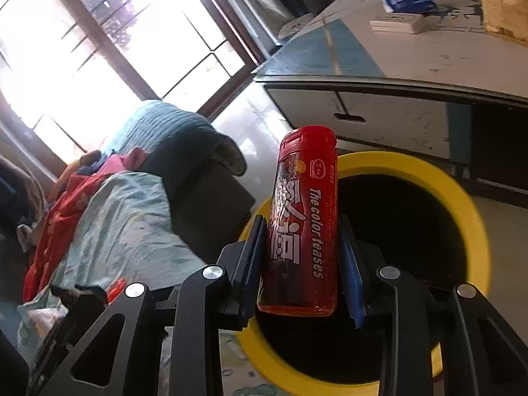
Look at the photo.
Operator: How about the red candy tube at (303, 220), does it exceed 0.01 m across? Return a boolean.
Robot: True
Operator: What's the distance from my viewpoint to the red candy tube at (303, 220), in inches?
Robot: 4.2 in
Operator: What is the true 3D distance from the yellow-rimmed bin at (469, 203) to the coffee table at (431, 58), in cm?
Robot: 40.8 cm
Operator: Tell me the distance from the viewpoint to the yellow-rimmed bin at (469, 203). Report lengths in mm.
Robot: 204 mm
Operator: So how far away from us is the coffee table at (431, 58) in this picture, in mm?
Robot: 491 mm
